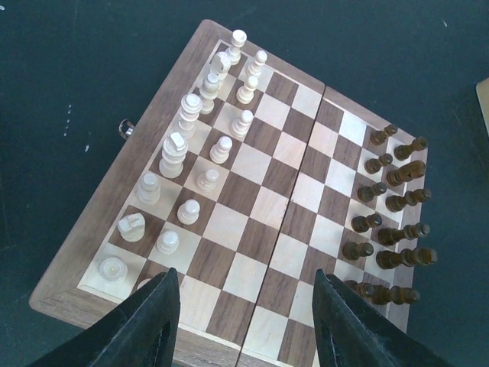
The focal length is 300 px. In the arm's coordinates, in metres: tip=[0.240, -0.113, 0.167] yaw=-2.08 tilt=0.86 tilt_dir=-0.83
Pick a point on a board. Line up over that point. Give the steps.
Board: at (250, 254)
Going straight down, the gripper lands at: (183, 293)
Gap right in the image ≈ 0.050 m
Gap up in the image ≈ 0.030 m
Image right, in the arm's axes = (cos(yaw), sin(yaw)) = (cos(-2.08), sin(-2.08)) = (-0.487, -0.873)
Image up, in the arm's axes = (-sin(yaw), cos(yaw)) = (0.873, -0.487)
Move = gap right × image right + gap up × image up = 0.050 × (-0.487, -0.873) + 0.030 × (0.873, -0.487) = (0.002, -0.058) m
Target = tip + move = (0.240, -0.113) + (0.002, -0.058) = (0.242, -0.171) m
Length of the move = √(0.002² + (-0.058)²) = 0.058 m
Lined up before the move (within 0.02 m)? 0.058 ≥ 0.02, so no
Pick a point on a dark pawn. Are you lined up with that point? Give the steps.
Dark pawn: at (361, 223)
Going straight down, the gripper lands at: (183, 293)
Gap right in the image ≈ 0.152 m
Gap up in the image ≈ 0.061 m
Image right, in the arm's axes = (cos(yaw), sin(yaw)) = (cos(-2.08), sin(-2.08)) = (-0.487, -0.873)
Image up, in the arm's axes = (-sin(yaw), cos(yaw)) = (0.873, -0.487)
Move = gap right × image right + gap up × image up = 0.152 × (-0.487, -0.873) + 0.061 × (0.873, -0.487) = (-0.021, -0.162) m
Target = tip + move = (0.240, -0.113) + (-0.021, -0.162) = (0.219, -0.275) m
Length of the move = √((-0.021)² + (-0.162)²) = 0.163 m
Lined up (within 0.02 m)? 0.163 ≥ 0.02, so no
